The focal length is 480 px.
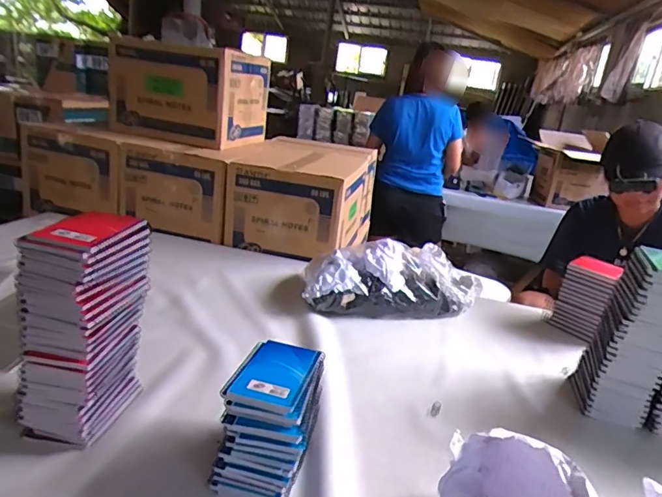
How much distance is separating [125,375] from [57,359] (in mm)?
139

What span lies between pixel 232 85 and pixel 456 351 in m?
1.100

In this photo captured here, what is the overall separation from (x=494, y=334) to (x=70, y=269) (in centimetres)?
93.1

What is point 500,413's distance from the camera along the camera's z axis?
0.828 m

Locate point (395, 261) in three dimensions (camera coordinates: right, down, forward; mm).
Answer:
(155, 32, 1170)

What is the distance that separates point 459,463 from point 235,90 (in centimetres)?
137.5

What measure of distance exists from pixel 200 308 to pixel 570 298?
0.876 metres

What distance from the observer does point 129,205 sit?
1.575 meters

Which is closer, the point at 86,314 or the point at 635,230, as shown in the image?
the point at 86,314

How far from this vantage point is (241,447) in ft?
1.935

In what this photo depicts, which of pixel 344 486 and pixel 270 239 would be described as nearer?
pixel 344 486

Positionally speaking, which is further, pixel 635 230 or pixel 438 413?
pixel 635 230

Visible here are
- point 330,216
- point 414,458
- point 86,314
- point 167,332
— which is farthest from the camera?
point 330,216

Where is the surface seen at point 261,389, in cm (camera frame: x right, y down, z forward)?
(-8.4, 17.0, 58.5)

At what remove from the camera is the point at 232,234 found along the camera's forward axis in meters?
1.470

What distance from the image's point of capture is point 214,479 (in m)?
0.604

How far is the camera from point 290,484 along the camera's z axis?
60.2 cm

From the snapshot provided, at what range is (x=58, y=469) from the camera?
1.978ft

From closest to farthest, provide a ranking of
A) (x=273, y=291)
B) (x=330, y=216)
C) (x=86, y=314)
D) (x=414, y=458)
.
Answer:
(x=86, y=314)
(x=414, y=458)
(x=273, y=291)
(x=330, y=216)

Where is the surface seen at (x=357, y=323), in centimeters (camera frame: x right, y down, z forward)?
(5.9, 16.7, 107.4)

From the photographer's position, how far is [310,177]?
139.1 cm

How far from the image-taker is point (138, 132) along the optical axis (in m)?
1.643

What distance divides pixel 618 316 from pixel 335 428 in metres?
0.515
